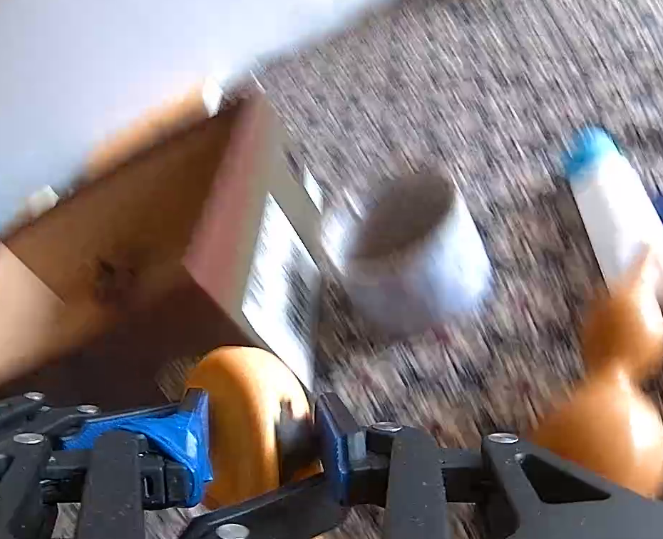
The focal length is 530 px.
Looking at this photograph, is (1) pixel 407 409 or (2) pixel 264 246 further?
(2) pixel 264 246

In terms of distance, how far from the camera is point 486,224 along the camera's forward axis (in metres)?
0.31

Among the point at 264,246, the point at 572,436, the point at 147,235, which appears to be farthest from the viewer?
the point at 147,235

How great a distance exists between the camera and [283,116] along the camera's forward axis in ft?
1.84

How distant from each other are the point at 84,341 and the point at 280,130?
20.5cm

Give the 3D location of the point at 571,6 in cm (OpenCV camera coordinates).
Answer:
(24.0, -25.2, 43.3)

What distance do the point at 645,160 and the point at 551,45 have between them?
181 mm

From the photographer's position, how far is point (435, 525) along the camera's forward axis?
0.212ft

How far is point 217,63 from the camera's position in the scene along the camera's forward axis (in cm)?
72.2

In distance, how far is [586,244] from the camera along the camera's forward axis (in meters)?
0.26

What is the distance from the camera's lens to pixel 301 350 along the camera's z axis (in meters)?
0.29

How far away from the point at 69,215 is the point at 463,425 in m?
0.37

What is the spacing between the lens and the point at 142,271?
1.505 ft

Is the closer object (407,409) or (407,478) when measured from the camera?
(407,478)

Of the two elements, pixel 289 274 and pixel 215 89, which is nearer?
pixel 289 274

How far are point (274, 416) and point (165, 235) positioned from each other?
35.3cm

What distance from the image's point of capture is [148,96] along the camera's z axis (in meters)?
0.75

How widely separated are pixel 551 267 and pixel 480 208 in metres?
0.07

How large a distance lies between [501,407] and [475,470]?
156mm

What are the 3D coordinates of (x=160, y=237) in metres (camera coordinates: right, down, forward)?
(-0.150, -0.028, 0.448)

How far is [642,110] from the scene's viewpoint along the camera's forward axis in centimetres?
30.4

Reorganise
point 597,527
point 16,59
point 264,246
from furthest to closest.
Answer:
point 16,59
point 264,246
point 597,527

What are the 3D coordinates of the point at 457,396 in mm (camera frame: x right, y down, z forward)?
(62, 60, 247)
